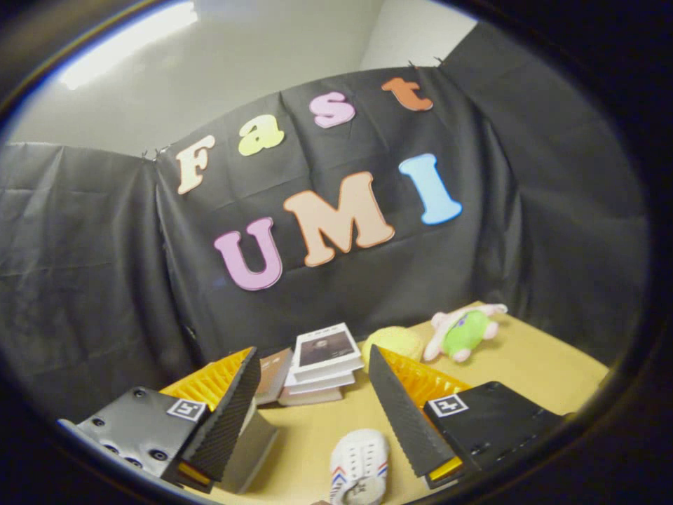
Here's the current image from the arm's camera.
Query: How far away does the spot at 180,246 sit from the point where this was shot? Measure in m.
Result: Maybe 0.964 m.
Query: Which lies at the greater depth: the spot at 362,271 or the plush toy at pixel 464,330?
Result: the spot at 362,271
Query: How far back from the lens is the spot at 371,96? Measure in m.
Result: Roughly 0.815 m.
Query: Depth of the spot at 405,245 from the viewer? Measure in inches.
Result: About 33.5 in from the camera.
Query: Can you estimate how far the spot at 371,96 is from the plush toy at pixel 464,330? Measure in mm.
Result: That's roughly 1095 mm.
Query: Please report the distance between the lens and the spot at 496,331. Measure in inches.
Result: The depth is 15.7 in.
